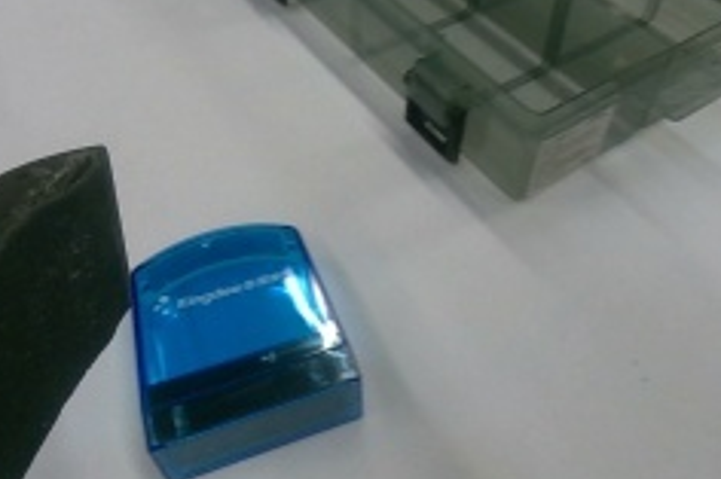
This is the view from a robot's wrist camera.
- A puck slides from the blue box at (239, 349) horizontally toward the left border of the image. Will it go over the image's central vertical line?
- no
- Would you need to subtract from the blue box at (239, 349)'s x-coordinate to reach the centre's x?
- no
